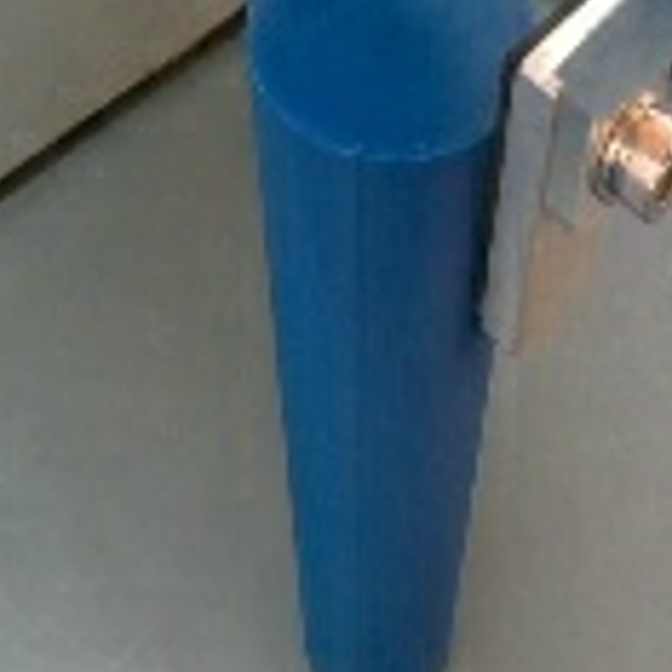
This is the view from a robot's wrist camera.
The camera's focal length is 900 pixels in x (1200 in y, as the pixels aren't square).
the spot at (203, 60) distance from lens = 34.9 cm
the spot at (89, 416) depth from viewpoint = 27.4 cm
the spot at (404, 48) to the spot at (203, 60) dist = 23.0 cm
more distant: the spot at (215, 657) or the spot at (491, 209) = the spot at (215, 657)
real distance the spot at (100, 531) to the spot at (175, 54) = 14.9 cm
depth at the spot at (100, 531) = 25.6 cm
